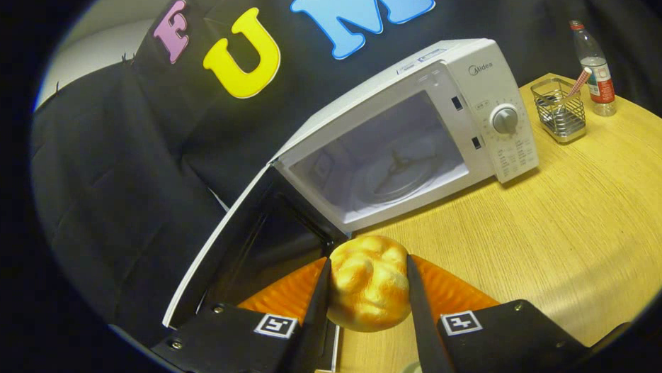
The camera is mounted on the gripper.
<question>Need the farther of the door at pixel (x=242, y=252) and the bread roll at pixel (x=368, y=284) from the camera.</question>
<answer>door</answer>
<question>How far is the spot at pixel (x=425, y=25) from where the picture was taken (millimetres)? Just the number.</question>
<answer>433</answer>
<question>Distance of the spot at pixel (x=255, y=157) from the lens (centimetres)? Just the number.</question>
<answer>84.6</answer>
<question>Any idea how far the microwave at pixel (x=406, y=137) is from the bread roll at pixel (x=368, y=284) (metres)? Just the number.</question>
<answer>0.471</answer>
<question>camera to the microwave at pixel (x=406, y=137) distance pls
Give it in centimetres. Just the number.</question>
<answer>51.8</answer>
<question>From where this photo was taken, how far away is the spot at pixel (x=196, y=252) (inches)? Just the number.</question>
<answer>31.6</answer>
